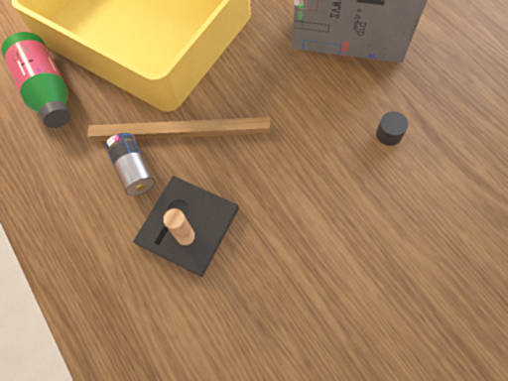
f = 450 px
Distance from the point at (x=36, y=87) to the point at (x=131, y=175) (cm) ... 15.1 centimeters
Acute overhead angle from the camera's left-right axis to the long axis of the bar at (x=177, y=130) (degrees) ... 1°
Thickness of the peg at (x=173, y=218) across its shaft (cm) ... 1.8 centimeters
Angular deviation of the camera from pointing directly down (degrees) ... 23°
